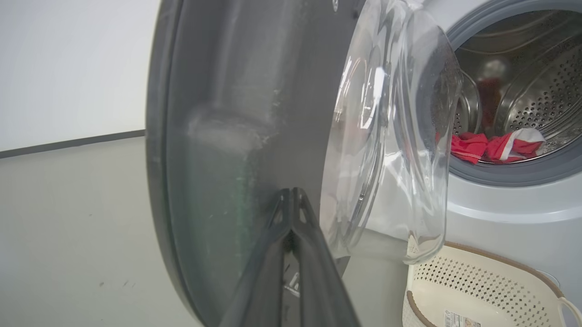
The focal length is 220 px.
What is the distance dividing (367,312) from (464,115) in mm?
669

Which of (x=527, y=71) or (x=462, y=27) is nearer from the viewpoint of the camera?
(x=462, y=27)

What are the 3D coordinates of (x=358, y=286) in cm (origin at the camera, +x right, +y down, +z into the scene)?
(17.2, 32.3, 55.4)

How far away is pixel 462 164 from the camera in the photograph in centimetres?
45.2

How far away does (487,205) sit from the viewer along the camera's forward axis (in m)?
0.454

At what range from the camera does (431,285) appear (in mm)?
550

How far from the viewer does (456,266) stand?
1.707 feet

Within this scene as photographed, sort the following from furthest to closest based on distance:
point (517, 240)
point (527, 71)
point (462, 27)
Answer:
point (527, 71)
point (517, 240)
point (462, 27)

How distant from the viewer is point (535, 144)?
41.9cm

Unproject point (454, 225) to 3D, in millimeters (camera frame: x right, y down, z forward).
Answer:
(376, 151, 498)

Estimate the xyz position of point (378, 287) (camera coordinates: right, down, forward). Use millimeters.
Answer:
(220, 322, 546)

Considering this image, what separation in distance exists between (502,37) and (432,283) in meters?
0.675

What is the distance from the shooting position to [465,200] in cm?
47.3

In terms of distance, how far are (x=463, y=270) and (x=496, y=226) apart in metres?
0.147

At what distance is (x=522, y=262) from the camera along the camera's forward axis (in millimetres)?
447

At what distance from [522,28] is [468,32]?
362 millimetres

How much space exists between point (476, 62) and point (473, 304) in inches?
25.66

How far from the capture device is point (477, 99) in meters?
0.666

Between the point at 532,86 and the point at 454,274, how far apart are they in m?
0.550

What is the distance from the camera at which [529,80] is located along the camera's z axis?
0.556 meters

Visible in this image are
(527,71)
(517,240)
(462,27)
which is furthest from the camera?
(527,71)

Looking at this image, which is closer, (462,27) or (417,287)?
(462,27)
